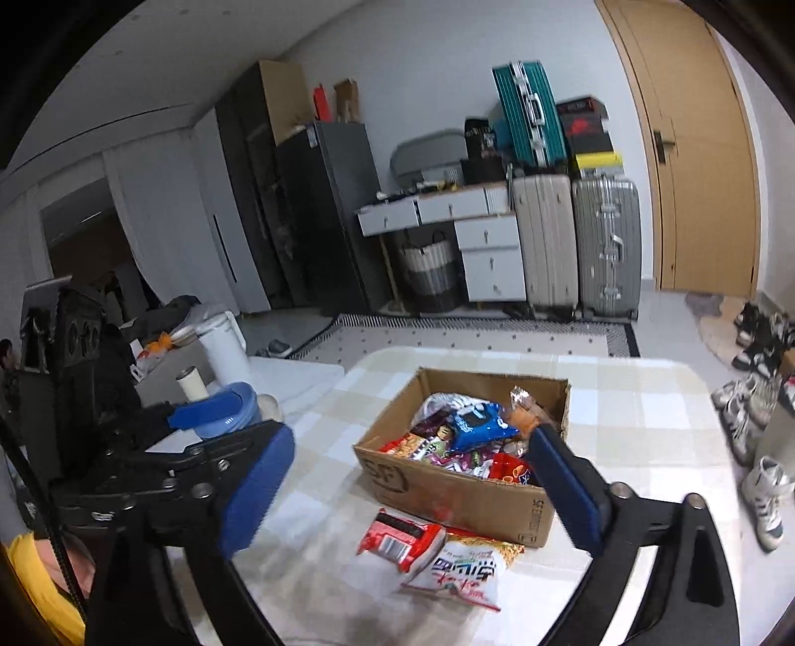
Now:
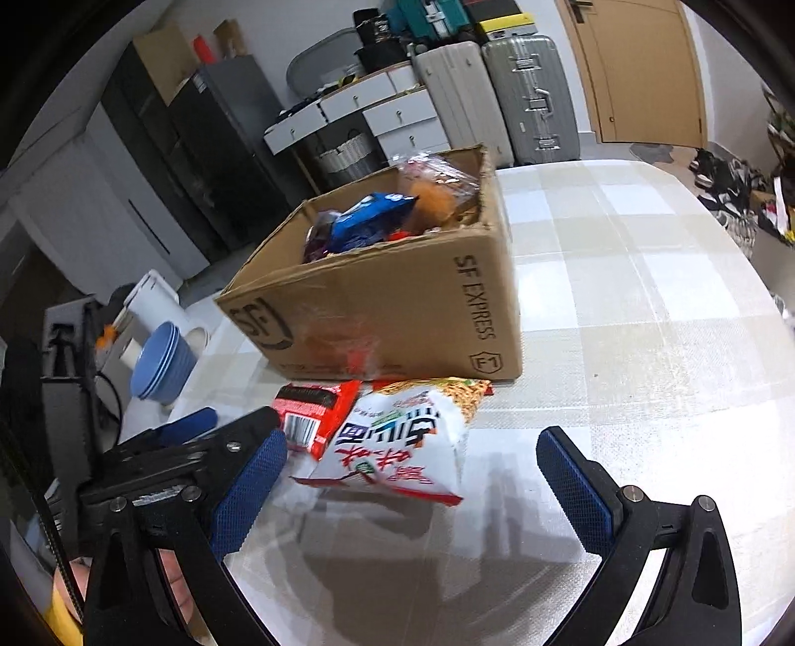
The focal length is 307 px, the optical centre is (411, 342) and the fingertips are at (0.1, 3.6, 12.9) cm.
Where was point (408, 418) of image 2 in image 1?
[479, 564]
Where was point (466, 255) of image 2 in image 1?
[540, 500]
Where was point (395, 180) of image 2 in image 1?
[497, 389]
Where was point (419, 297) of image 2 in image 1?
[505, 506]
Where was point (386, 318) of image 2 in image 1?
[480, 507]
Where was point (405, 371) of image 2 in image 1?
[474, 530]
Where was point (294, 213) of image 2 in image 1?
[408, 371]
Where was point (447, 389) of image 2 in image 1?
[502, 550]
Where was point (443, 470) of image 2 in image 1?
[495, 594]
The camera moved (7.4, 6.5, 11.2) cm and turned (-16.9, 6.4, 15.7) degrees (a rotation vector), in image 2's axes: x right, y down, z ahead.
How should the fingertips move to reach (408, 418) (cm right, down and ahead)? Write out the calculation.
In image 1: (479, 564)
Lens distortion: too large to triangulate
Depth by eye: about 14.4 cm
Right of the camera = (x - centre x) * depth / focal length = (408 - 411) * 14.4 / 307 = -0.1 cm
Down from the camera = (y - centre y) * depth / focal length = (418 - 342) * 14.4 / 307 = 3.6 cm
From the fingertips = (right, down, depth) - fingertips = (-0.1, 3.6, 14.4) - (0.1, 3.6, 12.9) = (-0.2, 0.0, 1.5) cm
Between the fingers? maybe
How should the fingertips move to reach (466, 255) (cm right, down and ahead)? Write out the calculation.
In image 1: (540, 500)
Lens distortion: too large to triangulate
Depth by eye: about 11.9 cm
Right of the camera = (x - centre x) * depth / focal length = (466 - 411) * 11.9 / 307 = 2.1 cm
Down from the camera = (y - centre y) * depth / focal length = (255 - 342) * 11.9 / 307 = -3.4 cm
From the fingertips = (right, down, depth) - fingertips = (2.1, -3.4, 11.9) - (0.1, 3.6, 12.9) = (2.0, -7.0, -1.0) cm
Between the fingers? no
